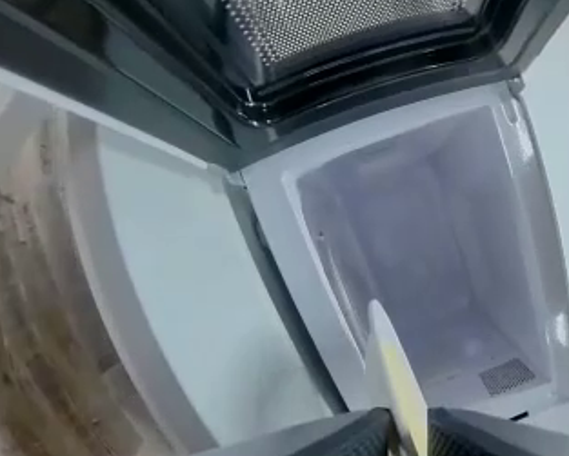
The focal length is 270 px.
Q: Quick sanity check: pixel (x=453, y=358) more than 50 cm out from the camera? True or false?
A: false
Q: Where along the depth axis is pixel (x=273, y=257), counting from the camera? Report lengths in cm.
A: 25.3 cm, roughly.
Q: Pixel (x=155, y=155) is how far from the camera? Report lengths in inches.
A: Around 6.7 in.
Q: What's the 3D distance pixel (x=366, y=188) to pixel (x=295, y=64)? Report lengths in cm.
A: approx 33.7 cm
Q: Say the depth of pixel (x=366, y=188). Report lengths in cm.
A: 45.9 cm or so.
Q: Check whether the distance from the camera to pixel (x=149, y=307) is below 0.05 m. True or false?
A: false
